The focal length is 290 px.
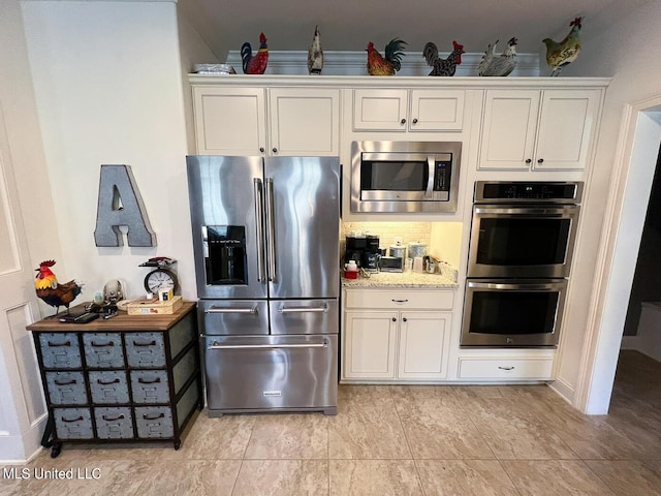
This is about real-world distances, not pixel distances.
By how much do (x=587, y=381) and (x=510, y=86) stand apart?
221 centimetres

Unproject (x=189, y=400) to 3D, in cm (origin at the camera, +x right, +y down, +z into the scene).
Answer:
(-99, 107, 204)

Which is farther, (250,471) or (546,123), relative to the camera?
(546,123)

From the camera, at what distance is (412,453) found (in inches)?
72.7

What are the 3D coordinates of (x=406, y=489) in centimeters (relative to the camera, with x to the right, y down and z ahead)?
(42, 134, 162)

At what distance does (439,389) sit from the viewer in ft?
8.07

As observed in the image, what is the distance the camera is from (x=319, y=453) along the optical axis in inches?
72.4

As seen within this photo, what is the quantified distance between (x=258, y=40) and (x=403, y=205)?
176 centimetres

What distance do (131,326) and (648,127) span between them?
3.37m

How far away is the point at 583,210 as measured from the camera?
2162 mm

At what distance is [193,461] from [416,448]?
1395 millimetres

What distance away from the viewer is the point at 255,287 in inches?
77.1

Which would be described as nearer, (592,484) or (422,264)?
(592,484)

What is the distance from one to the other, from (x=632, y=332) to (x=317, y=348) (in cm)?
344

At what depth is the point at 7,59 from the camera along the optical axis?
65.5 inches

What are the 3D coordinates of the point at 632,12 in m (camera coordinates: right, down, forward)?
(1.92, -1.50, 1.86)

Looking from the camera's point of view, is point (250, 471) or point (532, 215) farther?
point (532, 215)

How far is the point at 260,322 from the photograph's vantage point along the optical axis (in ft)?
6.59

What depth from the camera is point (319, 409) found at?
7.06 ft

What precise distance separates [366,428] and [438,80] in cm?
249

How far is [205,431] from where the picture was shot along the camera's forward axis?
79.3 inches
